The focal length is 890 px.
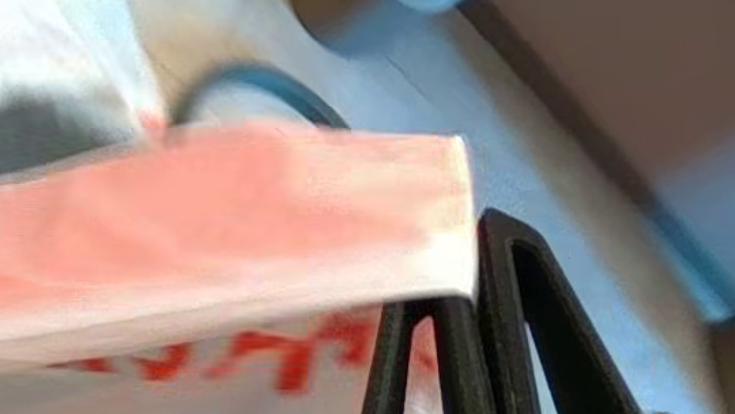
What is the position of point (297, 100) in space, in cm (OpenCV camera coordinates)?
(-6.7, -9.6, 82.3)

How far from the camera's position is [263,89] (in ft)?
2.63

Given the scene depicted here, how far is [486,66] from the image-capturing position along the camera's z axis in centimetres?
118.3

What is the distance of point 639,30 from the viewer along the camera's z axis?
1.16 m

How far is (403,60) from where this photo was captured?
3.345 feet

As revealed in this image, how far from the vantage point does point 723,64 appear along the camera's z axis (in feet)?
3.84

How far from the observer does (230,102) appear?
77.5cm

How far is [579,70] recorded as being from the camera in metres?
1.24

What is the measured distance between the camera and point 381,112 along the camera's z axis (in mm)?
943

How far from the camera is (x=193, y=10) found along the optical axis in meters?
0.80
